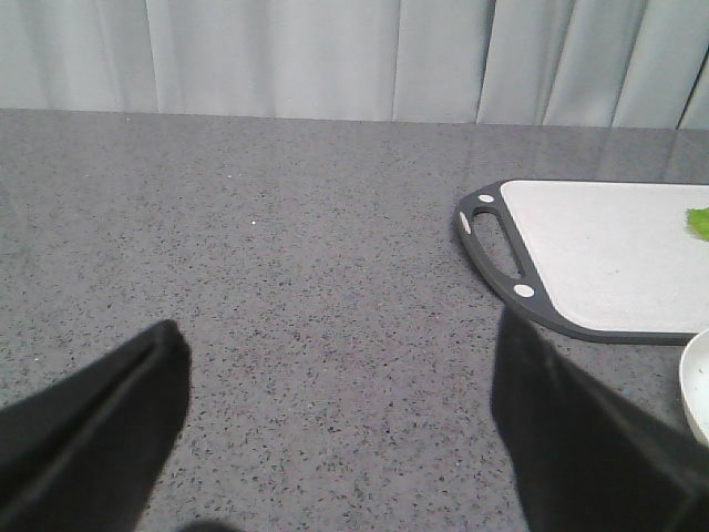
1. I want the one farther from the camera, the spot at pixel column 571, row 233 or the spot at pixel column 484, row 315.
spot at pixel column 571, row 233
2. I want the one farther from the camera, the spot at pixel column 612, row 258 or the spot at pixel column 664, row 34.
spot at pixel column 664, row 34
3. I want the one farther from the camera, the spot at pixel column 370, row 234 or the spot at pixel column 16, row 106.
spot at pixel column 16, row 106
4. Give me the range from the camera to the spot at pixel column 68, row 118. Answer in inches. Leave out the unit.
28
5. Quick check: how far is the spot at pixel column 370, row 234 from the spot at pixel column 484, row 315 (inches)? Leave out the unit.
5
